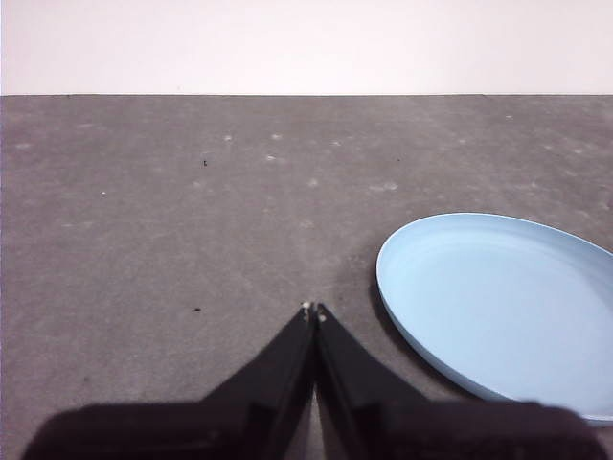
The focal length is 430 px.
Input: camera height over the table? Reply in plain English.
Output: The lens's height over the table is 21.3 cm.
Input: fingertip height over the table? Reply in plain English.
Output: The tool tip's height over the table is 12.2 cm.
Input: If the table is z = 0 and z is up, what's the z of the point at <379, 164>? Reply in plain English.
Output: Relative to the table, the height of the point at <379, 164> is 0.0 cm.
